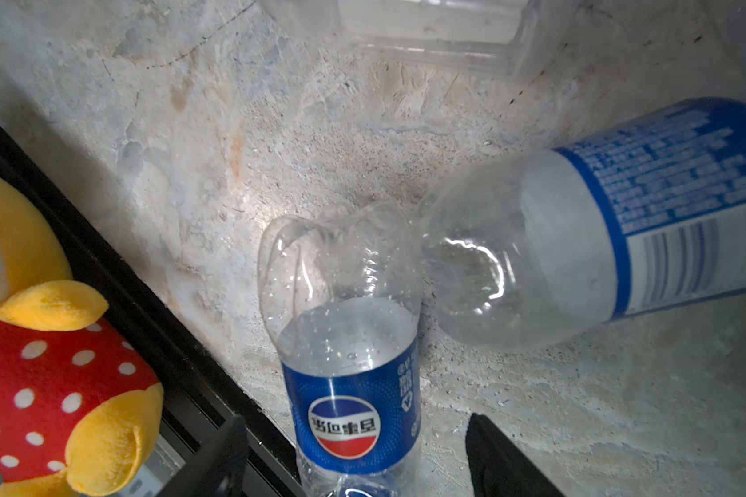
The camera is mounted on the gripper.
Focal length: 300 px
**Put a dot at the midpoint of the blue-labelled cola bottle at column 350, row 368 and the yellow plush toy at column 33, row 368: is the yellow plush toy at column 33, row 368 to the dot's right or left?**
left

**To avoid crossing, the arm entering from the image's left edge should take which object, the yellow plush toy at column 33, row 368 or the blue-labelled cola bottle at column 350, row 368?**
the yellow plush toy

